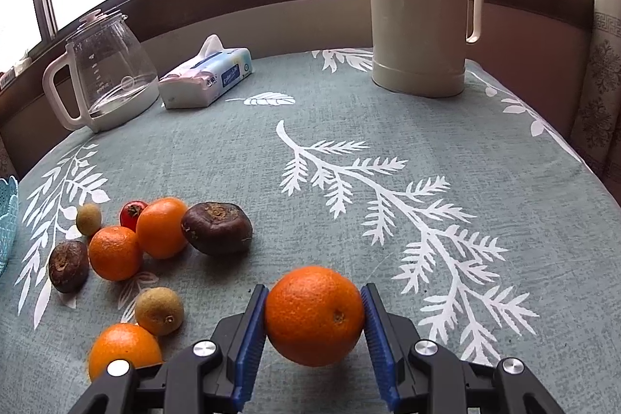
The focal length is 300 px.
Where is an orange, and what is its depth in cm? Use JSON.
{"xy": [314, 315], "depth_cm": 9.7}
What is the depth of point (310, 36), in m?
0.53
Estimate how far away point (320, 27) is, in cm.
51.6
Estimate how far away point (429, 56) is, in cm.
28.8
